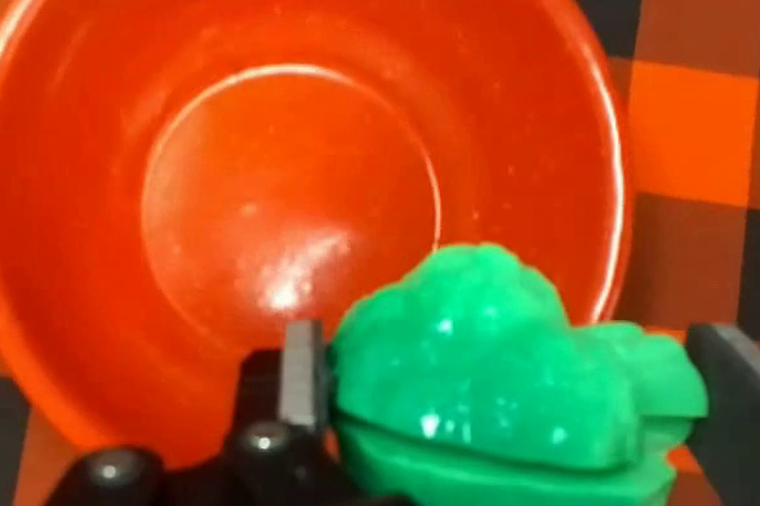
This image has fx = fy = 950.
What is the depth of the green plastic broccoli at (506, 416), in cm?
14.2
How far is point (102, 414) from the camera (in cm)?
22.2
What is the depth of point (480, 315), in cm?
14.0
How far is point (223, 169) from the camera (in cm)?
27.9
